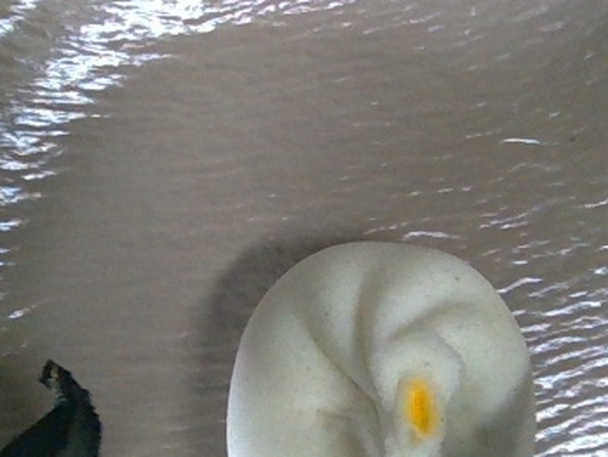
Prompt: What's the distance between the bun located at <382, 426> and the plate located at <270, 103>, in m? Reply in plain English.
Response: 0.062 metres

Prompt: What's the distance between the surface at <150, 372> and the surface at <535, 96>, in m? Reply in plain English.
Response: 0.089 metres

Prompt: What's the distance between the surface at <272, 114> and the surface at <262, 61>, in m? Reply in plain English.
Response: 0.010 metres

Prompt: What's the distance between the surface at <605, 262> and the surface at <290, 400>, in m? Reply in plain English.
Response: 0.070 metres

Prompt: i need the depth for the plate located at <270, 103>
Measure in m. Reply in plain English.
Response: I'd estimate 0.128 metres.

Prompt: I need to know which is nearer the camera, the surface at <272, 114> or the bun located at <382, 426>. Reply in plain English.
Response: The bun located at <382, 426>, by the look of it.

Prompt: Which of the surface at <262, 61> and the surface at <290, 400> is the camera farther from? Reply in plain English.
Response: The surface at <262, 61> is further.

